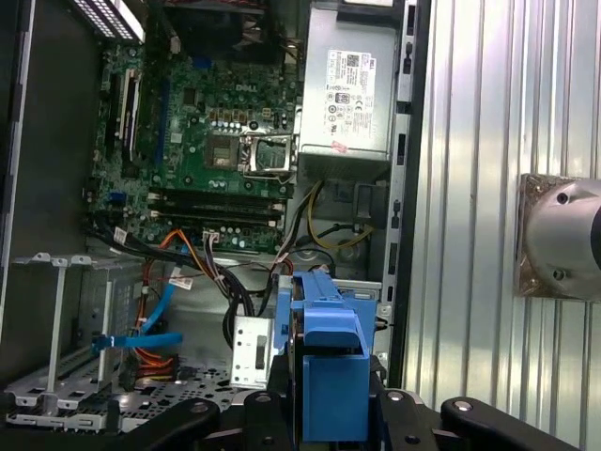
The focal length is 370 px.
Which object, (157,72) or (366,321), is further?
(157,72)

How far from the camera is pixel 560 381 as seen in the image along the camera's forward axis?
48.2 cm

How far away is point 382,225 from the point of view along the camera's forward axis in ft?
1.074

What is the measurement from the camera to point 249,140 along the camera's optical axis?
0.457 meters

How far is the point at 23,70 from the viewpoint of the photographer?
1.007 ft

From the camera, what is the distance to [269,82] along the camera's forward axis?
1.519 feet

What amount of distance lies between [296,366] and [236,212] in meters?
0.344

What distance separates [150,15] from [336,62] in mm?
222

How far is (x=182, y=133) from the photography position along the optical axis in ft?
1.509

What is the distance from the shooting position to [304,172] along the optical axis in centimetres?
40.5

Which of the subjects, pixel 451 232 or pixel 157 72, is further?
pixel 451 232

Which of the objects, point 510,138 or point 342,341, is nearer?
point 342,341

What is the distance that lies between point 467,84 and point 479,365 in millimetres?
369

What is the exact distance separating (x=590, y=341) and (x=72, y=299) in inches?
25.89

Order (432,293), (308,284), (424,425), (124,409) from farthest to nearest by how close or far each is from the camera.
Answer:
(432,293) → (124,409) → (308,284) → (424,425)

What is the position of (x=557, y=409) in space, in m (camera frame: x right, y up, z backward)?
(0.339, -0.235, -0.482)

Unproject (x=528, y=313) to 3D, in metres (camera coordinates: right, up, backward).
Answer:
(0.301, -0.109, -0.483)

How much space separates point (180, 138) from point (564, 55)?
0.516 meters

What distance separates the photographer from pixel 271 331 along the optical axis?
1.025 feet

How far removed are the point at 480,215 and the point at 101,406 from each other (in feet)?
1.548

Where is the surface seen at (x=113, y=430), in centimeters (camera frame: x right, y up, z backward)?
(-15.1, -16.4, -30.1)

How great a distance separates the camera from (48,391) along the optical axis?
0.315 meters

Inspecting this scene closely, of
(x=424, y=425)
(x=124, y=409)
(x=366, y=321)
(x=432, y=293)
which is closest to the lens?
(x=424, y=425)
